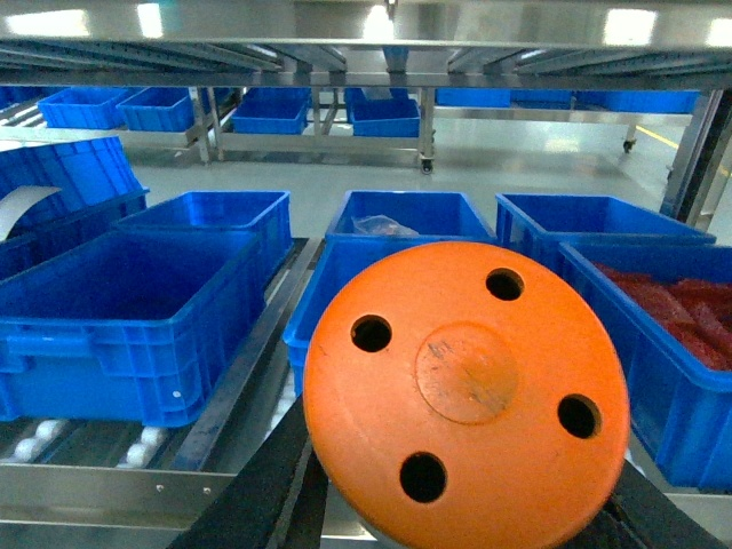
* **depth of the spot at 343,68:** 109 centimeters
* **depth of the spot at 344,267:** 92 centimeters
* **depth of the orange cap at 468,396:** 6 centimeters
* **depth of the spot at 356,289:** 7 centimeters
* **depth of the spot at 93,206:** 111 centimeters
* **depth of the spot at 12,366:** 59 centimeters
